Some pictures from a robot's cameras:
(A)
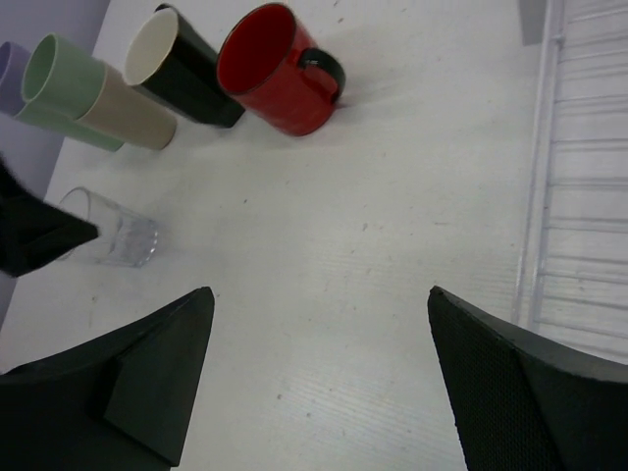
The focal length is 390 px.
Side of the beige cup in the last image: left.
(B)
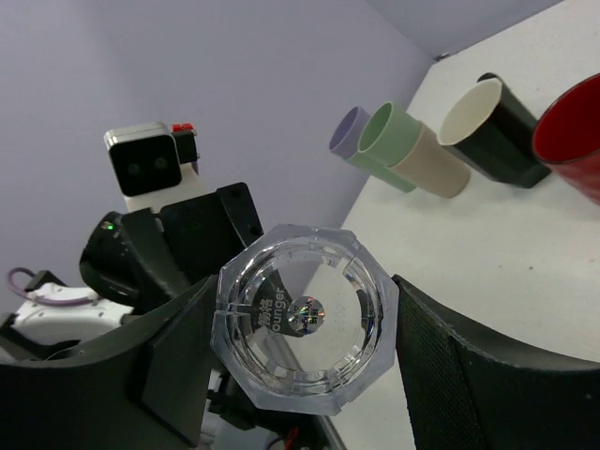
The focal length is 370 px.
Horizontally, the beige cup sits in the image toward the right.
